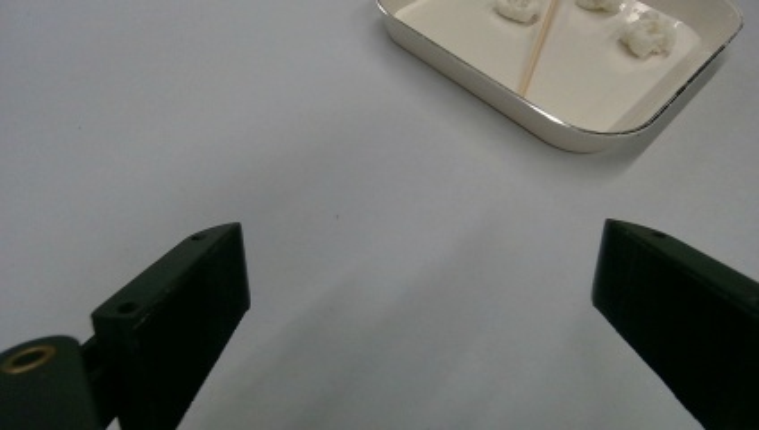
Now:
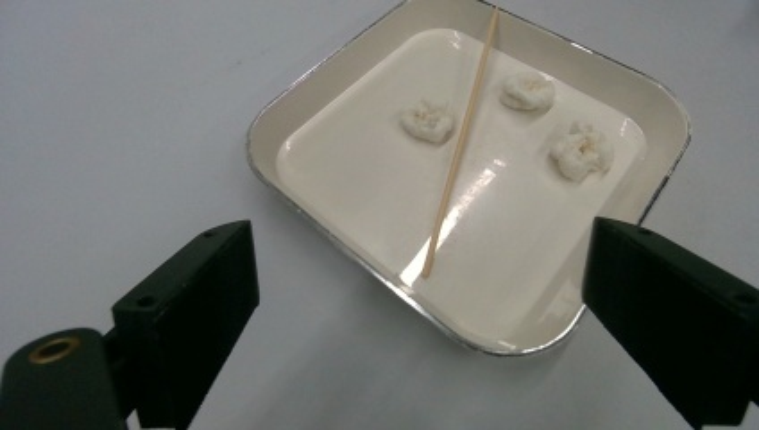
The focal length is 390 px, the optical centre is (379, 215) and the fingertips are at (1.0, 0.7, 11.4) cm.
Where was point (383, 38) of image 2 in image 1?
out of view
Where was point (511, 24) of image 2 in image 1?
out of view
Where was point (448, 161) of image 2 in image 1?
[534, 37]
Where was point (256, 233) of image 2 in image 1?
[376, 75]
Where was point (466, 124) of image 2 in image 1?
[549, 14]
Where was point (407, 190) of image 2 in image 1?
[501, 51]
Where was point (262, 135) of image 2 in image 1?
out of view
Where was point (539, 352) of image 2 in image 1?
[631, 132]
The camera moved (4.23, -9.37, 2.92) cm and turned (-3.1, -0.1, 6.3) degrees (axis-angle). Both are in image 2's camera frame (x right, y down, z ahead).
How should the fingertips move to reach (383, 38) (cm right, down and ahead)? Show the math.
Match in image 1: out of view, so can't triangulate
Depth by eye ≈ 20.4 cm
Right of the camera = (x - centre x) · depth / focal length = (383 - 379) · 20.4 / 390 = 0.2 cm
Down from the camera = (y - centre y) · depth / focal length = (38 - 215) · 20.4 / 390 = -9.3 cm
From the fingertips = (right, down, depth) - fingertips = (0.2, -9.3, 20.4) - (1.0, 0.7, 11.4) = (-0.8, -10.0, 9.0) cm
Between the fingers? no
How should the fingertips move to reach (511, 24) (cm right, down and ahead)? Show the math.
Match in image 1: out of view, so can't triangulate
Depth by eye ≈ 19.9 cm
Right of the camera = (x - centre x) · depth / focal length = (511 - 379) · 19.9 / 390 = 6.7 cm
Down from the camera = (y - centre y) · depth / focal length = (24 - 215) · 19.9 / 390 = -9.7 cm
From the fingertips = (right, down, depth) - fingertips = (6.7, -9.7, 19.9) - (1.0, 0.7, 11.4) = (5.7, -10.4, 8.5) cm
Between the fingers? no
